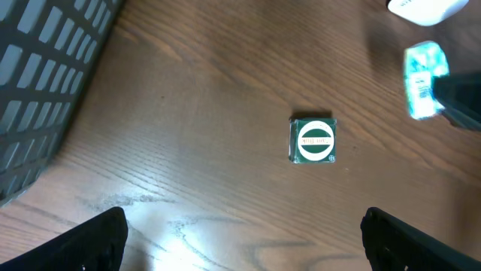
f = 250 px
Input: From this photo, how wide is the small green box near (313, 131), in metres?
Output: About 0.066 metres.
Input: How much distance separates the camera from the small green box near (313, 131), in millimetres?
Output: About 342 millimetres.
